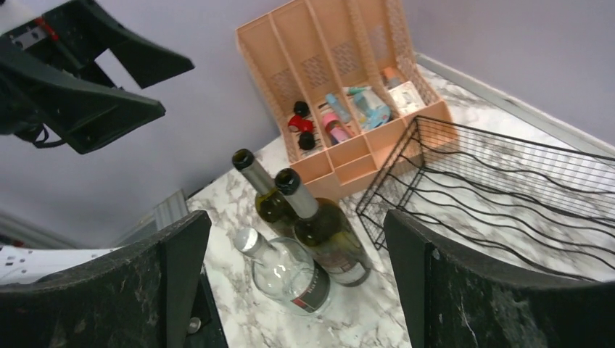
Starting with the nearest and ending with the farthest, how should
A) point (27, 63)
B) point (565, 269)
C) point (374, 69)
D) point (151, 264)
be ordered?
point (151, 264) → point (27, 63) → point (565, 269) → point (374, 69)

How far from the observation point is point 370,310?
0.51 m

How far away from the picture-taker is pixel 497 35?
592 mm

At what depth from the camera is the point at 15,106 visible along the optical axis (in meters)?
0.24

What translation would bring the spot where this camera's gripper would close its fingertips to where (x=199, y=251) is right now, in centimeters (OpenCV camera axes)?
(-4.2, 1.4, -1.4)

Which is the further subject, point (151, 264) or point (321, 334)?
point (321, 334)

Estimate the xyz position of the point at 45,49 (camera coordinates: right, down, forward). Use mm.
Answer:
(-235, -113, 278)

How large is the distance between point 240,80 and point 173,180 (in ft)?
1.04

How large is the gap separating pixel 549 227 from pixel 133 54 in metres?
0.62

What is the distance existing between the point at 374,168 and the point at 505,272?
57.5cm

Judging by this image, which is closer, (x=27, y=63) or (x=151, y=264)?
(x=151, y=264)

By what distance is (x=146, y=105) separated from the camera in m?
0.27

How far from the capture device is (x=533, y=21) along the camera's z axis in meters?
0.51

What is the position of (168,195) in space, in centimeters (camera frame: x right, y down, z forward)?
(-38.1, 5.3, 85.1)

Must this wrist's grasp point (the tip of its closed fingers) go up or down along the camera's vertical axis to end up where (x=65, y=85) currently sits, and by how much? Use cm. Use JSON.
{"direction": "up", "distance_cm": 8.9}

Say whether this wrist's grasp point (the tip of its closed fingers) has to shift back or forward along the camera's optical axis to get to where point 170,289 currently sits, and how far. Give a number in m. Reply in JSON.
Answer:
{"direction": "back", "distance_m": 0.043}

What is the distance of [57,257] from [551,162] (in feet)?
2.74

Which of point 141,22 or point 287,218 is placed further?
point 141,22

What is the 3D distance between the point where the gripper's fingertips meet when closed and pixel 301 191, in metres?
0.20

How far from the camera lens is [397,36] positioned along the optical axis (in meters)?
0.69

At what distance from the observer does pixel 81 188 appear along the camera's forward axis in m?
0.73

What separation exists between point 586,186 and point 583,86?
0.16 m

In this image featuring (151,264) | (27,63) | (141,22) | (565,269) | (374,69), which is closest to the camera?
(151,264)

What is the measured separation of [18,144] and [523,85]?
1.01m

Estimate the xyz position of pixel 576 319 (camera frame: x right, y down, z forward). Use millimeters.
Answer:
(40, 21, 47)

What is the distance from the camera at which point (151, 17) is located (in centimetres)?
59.4

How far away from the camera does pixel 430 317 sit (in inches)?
3.69
